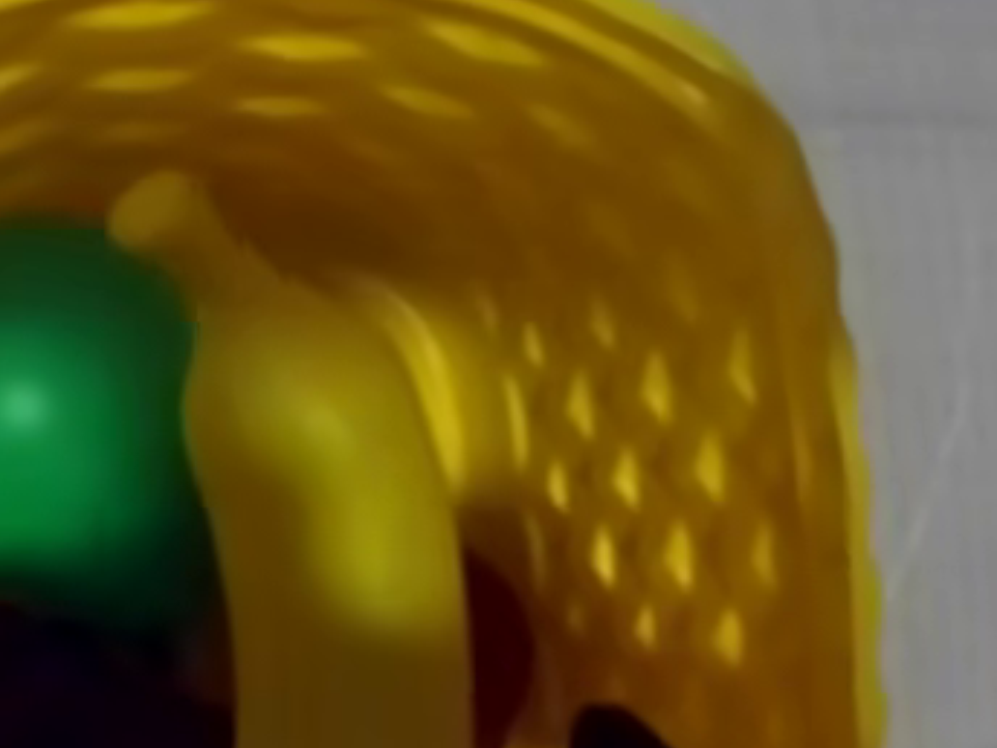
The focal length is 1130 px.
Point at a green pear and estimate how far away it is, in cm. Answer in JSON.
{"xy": [24, 416], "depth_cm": 16.4}
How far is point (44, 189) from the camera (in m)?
0.18
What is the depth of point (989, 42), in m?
0.26
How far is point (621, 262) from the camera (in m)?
0.18
